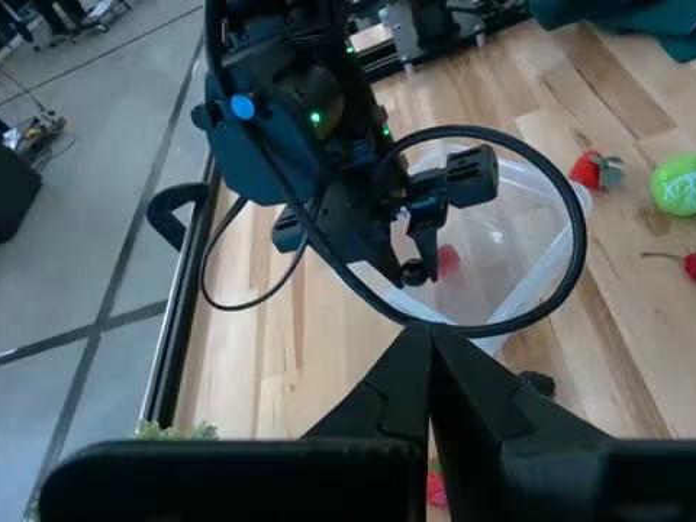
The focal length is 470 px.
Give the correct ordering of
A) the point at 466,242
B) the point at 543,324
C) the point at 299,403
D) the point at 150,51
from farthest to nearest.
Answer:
the point at 150,51 → the point at 466,242 → the point at 299,403 → the point at 543,324

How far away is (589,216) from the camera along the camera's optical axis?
0.397 m

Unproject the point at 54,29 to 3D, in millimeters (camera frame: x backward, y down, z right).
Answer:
(-5258, -2444, -3086)

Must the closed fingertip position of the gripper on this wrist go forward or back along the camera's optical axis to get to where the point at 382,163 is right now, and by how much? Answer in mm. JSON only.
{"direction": "forward", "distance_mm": 179}

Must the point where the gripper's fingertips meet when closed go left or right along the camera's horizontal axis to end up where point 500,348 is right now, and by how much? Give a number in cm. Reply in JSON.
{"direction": "right", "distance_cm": 10.0}

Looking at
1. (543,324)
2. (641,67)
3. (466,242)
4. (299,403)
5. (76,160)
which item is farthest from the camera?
(76,160)

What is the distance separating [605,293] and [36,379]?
2.352 m

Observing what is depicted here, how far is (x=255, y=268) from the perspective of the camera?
1.784ft

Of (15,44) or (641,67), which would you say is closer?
(641,67)

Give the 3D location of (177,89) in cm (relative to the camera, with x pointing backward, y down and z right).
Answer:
(-349.3, -123.2, -121.2)

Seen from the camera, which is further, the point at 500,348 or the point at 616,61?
the point at 616,61

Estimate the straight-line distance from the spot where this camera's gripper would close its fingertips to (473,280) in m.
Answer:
0.316

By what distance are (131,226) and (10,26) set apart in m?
3.862

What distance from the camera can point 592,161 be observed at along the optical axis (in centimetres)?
40.0

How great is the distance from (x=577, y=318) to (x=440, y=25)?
48.4cm

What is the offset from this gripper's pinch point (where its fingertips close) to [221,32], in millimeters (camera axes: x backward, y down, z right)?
(-127, -131, -82)

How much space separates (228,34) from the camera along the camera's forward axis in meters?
0.241

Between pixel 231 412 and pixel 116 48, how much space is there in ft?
17.274

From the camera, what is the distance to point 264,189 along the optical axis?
10.44 inches

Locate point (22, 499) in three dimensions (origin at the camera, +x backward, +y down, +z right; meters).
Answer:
(-1.703, 0.821, -1.113)

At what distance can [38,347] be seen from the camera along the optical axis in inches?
88.06

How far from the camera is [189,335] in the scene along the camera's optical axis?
52.0 cm

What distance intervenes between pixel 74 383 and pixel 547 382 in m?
2.103

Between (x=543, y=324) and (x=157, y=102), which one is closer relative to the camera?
(x=543, y=324)

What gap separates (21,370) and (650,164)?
8.285 feet

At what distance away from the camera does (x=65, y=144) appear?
3.669 meters

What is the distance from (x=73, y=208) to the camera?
2980mm
